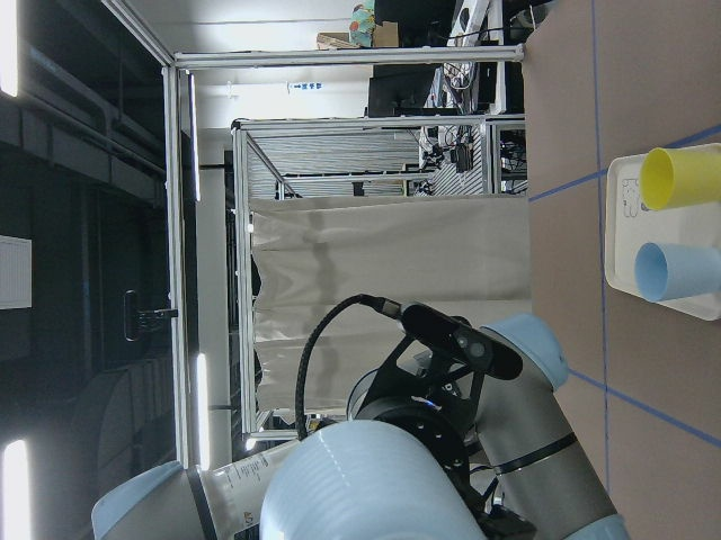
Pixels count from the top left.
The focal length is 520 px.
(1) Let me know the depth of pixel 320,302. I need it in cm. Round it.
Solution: 194 centimeters.
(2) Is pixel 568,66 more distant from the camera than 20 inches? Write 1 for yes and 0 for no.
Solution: 1
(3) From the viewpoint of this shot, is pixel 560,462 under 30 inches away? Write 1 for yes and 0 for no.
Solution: 1
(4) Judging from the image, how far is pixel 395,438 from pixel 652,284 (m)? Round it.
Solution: 0.55 meters.
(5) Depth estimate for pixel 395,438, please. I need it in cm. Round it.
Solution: 25 centimeters.
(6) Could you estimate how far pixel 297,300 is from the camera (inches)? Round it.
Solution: 76 inches.
